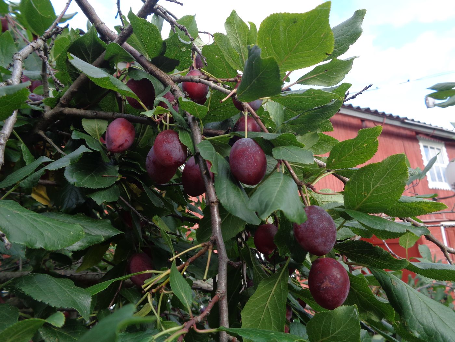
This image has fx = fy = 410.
### width of the ripe purple plum at (328, 282)?
A: 0.3 centimeters B: 0.7 centimeters C: 1.5 centimeters D: 3.2 centimeters
D

### Where along the depth axis is the ripe purple plum at (328, 282), counting from the camera?
A: 53.9 centimeters B: 30.7 centimeters
B

